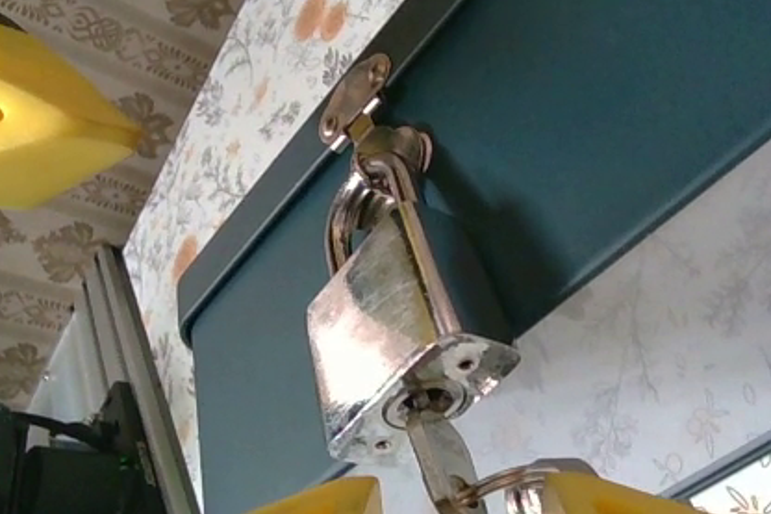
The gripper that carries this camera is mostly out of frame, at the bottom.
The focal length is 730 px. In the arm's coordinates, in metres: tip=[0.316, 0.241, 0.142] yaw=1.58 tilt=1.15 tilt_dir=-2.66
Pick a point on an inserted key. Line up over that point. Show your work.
Inserted key: pixel (442, 459)
Going straight down, the gripper lands at: (463, 507)
Offset right in the image ≈ -0.001 m
Offset up in the image ≈ 0.006 m
Image right, in the arm's axes = (cos(yaw), sin(yaw)) = (cos(1.58), sin(1.58)) = (-0.009, 1.000)
Image up, in the arm's axes = (-sin(yaw), cos(yaw)) = (-1.000, -0.009)
Move = offset right × image right + offset up × image up = -0.001 × (-0.009, 1.000) + 0.006 × (-1.000, -0.009) = (-0.006, -0.001) m
Goal = tip + move = (0.316, 0.241) + (-0.006, -0.001) = (0.310, 0.240) m
Distance to move = √((-0.006)² + (-0.001)²) = 0.006 m
Lined up before the move (within 0.02 m)? 0.006 < 0.02, so yes
